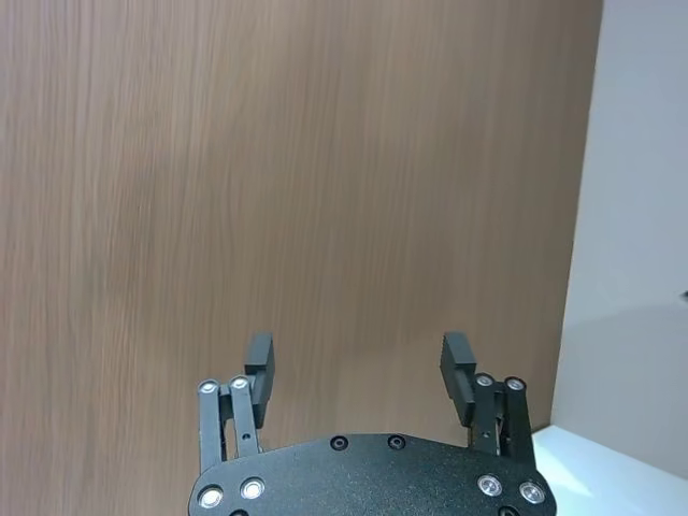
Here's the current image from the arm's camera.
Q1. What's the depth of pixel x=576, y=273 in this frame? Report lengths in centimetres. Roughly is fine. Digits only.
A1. 77

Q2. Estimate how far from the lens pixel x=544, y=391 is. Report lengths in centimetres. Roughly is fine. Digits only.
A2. 76

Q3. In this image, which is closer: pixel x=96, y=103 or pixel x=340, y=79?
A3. pixel x=96, y=103

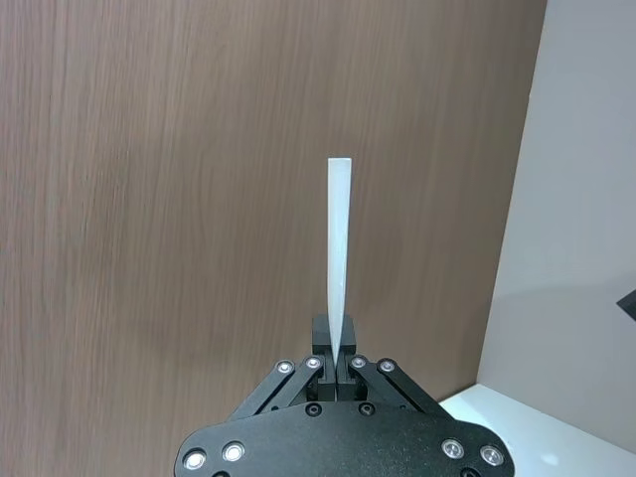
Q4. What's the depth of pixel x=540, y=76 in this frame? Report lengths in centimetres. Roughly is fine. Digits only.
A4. 75

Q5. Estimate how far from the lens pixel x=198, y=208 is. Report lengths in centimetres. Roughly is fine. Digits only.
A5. 34

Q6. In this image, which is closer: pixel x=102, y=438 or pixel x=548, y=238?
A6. pixel x=102, y=438

